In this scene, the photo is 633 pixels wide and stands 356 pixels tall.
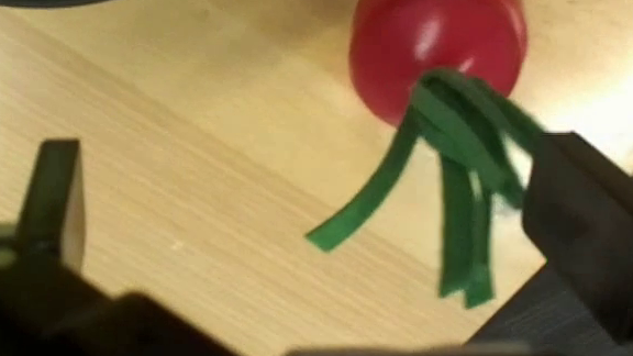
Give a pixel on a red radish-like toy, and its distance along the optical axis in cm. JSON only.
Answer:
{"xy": [439, 31], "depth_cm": 22.8}

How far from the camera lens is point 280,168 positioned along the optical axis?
304mm

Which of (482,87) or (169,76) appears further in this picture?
(169,76)

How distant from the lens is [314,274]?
0.324m

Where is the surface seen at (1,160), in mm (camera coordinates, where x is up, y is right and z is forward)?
(6, -124, 304)

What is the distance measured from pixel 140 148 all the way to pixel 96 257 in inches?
2.14

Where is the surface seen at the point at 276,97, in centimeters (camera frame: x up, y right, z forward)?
(2.9, -1.5, 29.1)

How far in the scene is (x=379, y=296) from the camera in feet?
1.078

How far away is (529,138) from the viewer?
0.591ft

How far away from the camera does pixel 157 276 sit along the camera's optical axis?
0.326 m

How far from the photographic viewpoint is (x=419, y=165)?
30.3 centimetres

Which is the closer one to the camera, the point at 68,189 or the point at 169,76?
the point at 68,189

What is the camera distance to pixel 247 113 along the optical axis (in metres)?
0.294

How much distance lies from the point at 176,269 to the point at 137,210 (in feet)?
0.100

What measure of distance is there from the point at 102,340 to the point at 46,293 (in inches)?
0.69

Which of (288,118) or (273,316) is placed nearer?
(288,118)

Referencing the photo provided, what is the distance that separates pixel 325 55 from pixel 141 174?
0.085m

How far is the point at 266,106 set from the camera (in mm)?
293
